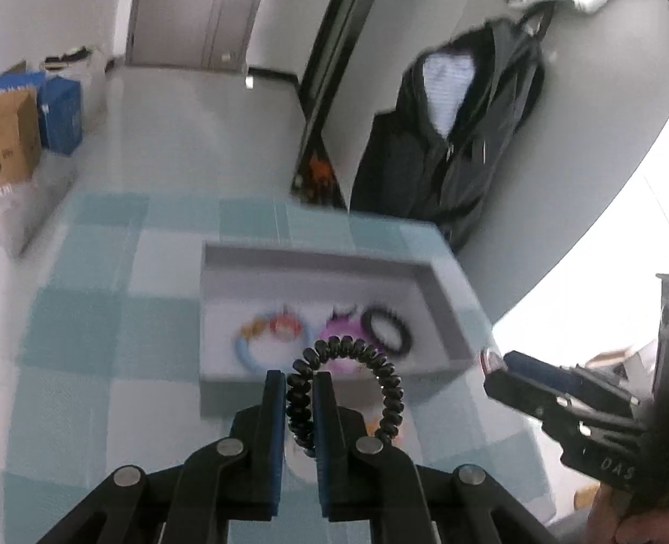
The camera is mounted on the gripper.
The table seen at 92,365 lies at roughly 170 mm from the camera.
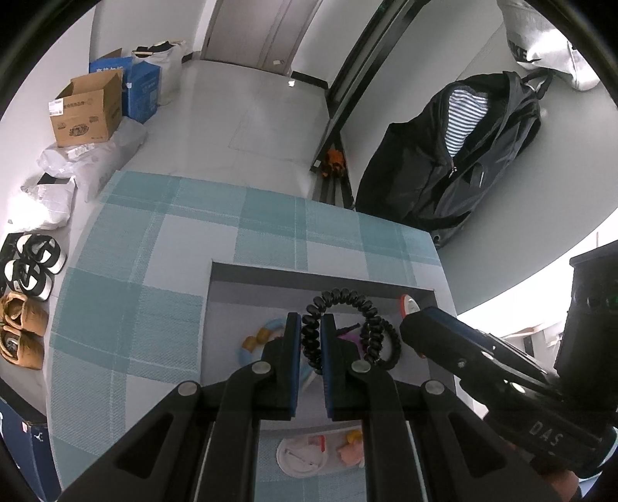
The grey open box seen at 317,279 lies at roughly 157 mm from the camera.
